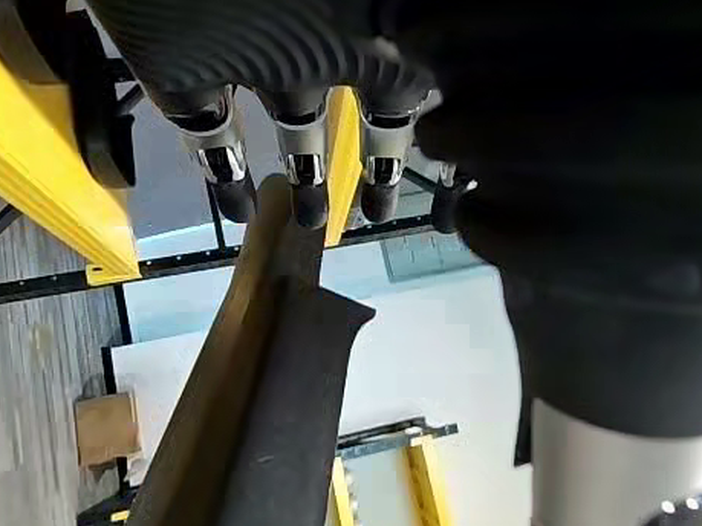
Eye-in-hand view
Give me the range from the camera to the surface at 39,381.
134.1 cm
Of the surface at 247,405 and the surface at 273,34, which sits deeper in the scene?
the surface at 247,405
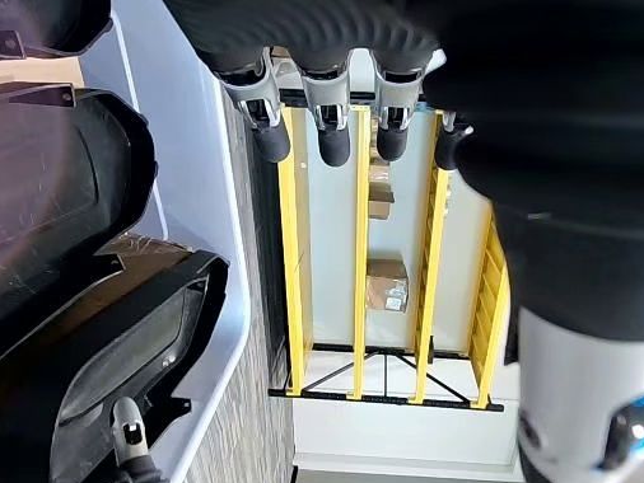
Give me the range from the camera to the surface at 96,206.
30.0 cm
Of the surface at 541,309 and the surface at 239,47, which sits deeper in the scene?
the surface at 239,47
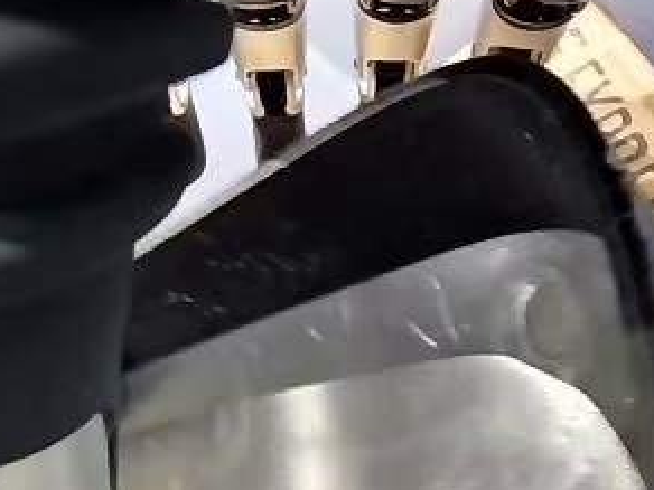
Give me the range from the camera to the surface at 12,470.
6.8 cm
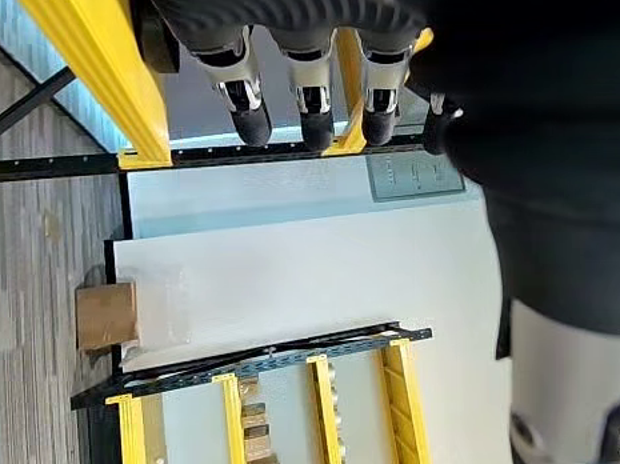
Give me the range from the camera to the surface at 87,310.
150.9 cm
